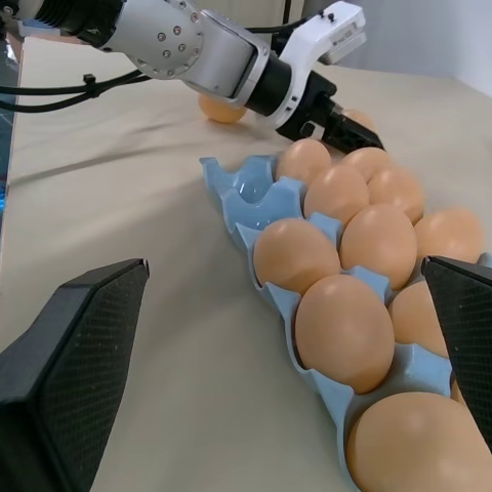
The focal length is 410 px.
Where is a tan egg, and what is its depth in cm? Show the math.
Pixel: (378, 241)
Edges: (346, 228), (414, 257)
Size in pixels = √((414 - 346)² + (257 - 228)²) = 74 px
Physical size ≈ 4.1 cm
Distance = focal length × physical size / size in pixels = 410 × 4.1 / 74 = 22.7 cm
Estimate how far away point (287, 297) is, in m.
0.190
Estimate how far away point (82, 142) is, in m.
0.328
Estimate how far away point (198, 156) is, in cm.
34.7
